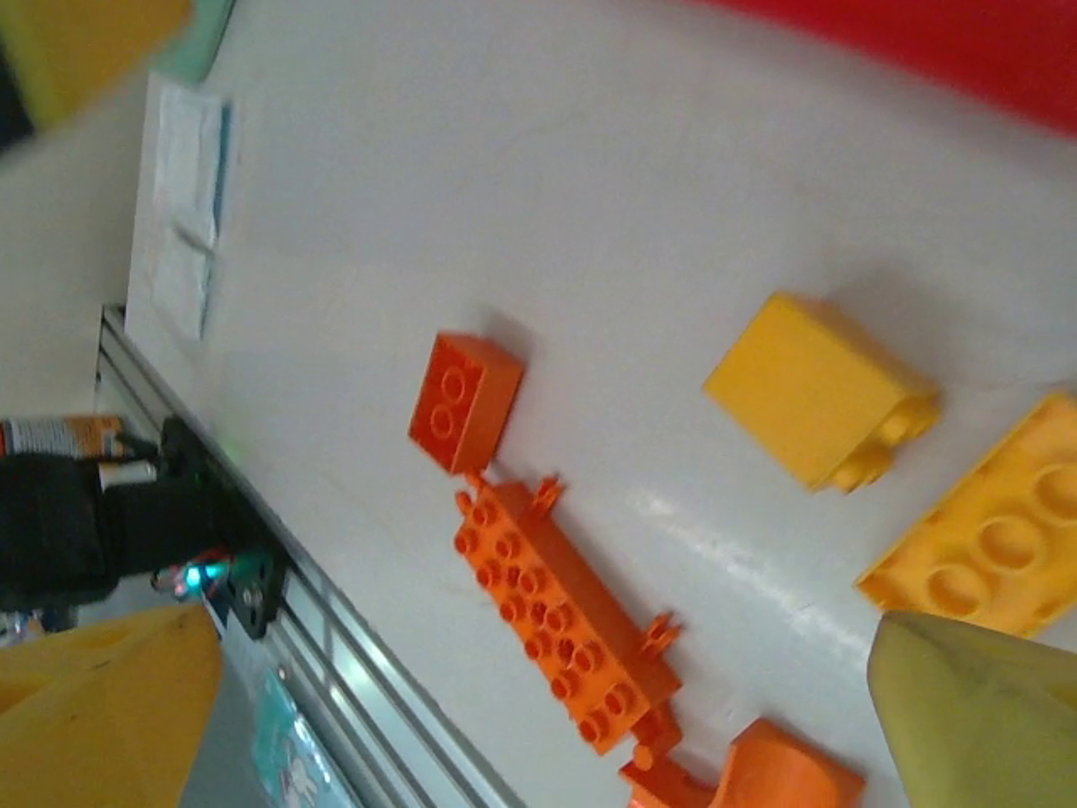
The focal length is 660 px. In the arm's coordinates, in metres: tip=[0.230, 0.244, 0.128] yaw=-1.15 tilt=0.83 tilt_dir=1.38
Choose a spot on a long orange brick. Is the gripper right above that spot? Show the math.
Long orange brick: pixel (566, 613)
Where the gripper would land: (831, 519)
Gap right in the picture ~ -0.078 m
Gap up in the picture ~ -0.040 m
Picture right, in the arm's axes = (cos(yaw), sin(yaw)) = (cos(-1.15), sin(-1.15)) = (0.408, -0.913)
Picture up, in the arm's axes = (-sin(yaw), cos(yaw)) = (0.913, 0.408)
Move = gap right * picture right + gap up * picture up = -0.078 * (0.408, -0.913) + (-0.040) * (0.913, 0.408) = (-0.068, 0.055) m
New position = tip + move = (0.230, 0.244) + (-0.068, 0.055) = (0.162, 0.299) m
Length of the move = sqrt((-0.068)**2 + 0.055**2) = 0.087 m
Lined up (within 0.02 m)? 0.087 >= 0.02, so no
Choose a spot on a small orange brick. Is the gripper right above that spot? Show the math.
Small orange brick: pixel (465, 403)
Where the gripper would land: (831, 519)
Gap right in the picture ~ -0.131 m
Gap up in the picture ~ 0.029 m
Picture right, in the arm's axes = (cos(yaw), sin(yaw)) = (cos(-1.15), sin(-1.15)) = (0.408, -0.913)
Picture up, in the arm's axes = (-sin(yaw), cos(yaw)) = (0.913, 0.408)
Move = gap right * picture right + gap up * picture up = -0.131 * (0.408, -0.913) + 0.029 * (0.913, 0.408) = (-0.027, 0.131) m
New position = tip + move = (0.230, 0.244) + (-0.027, 0.131) = (0.203, 0.375) m
Length of the move = sqrt((-0.027)**2 + 0.131**2) = 0.134 m
Lined up (within 0.02 m)? 0.134 >= 0.02, so no
